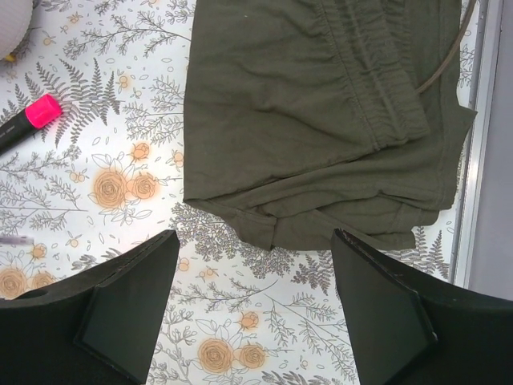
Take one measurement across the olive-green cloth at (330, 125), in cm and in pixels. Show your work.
Actual size: about 28.4 cm
Edge pixels: (183, 125), (471, 125)
Apparent size = 471 - 183 = 288 px
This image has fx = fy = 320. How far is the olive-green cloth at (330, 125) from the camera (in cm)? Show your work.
Distance = focal length * actual size / apparent size = 320 * 28.4 / 288 = 31.6 cm
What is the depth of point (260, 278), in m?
0.337
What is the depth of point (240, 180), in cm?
31.5
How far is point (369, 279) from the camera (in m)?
0.099
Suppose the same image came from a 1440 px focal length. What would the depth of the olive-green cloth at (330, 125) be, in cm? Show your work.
Distance = focal length * actual size / apparent size = 1440 * 28.4 / 288 = 142.0 cm
